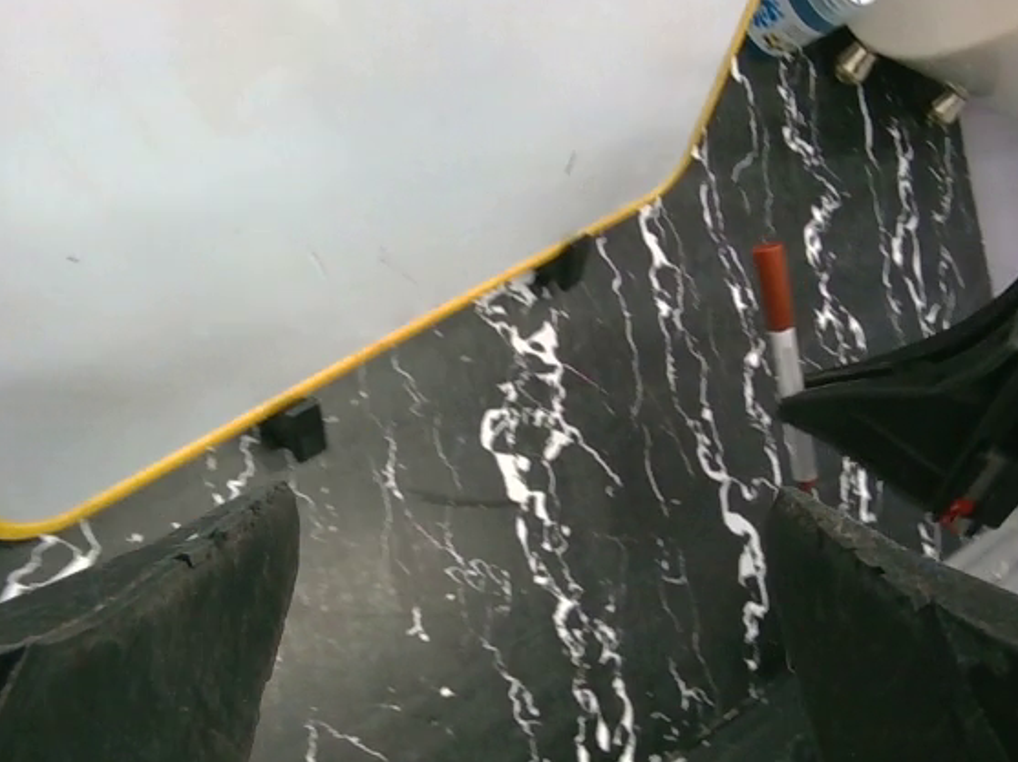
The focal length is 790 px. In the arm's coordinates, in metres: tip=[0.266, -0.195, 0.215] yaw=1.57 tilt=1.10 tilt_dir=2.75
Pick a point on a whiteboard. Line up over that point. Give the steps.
Whiteboard: pixel (159, 174)
Where the gripper would land: (232, 489)
Error right in the picture ≈ -0.052 m
Error up in the picture ≈ 0.078 m
Picture right, in the arm's axes = (cos(yaw), sin(yaw)) = (cos(1.57), sin(1.57)) = (0.001, 1.000)
Picture up, in the arm's axes = (-sin(yaw), cos(yaw)) = (-1.000, 0.001)
Move = error right × picture right + error up × picture up = -0.052 × (0.001, 1.000) + 0.078 × (-1.000, 0.001) = (-0.078, -0.052) m
Goal = tip + move = (0.266, -0.195) + (-0.078, -0.052) = (0.188, -0.247) m
Length of the move = √((-0.078)² + (-0.052)²) = 0.094 m
Lined up to begin with (within 0.02 m)? 0.094 ≥ 0.02, so no
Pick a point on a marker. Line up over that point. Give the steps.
Marker: pixel (768, 253)
Where the gripper would land: (232, 489)
Error right in the picture ≈ 0.185 m
Error up in the picture ≈ 0.099 m
Picture right, in the arm's axes = (cos(yaw), sin(yaw)) = (cos(1.57), sin(1.57)) = (0.001, 1.000)
Picture up, in the arm's axes = (-sin(yaw), cos(yaw)) = (-1.000, 0.001)
Move = error right × picture right + error up × picture up = 0.185 × (0.001, 1.000) + 0.099 × (-1.000, 0.001) = (-0.099, 0.185) m
Goal = tip + move = (0.266, -0.195) + (-0.099, 0.185) = (0.167, -0.010) m
Length of the move = √((-0.099)² + 0.185²) = 0.210 m
Lined up to begin with (within 0.02 m)? 0.210 ≥ 0.02, so no
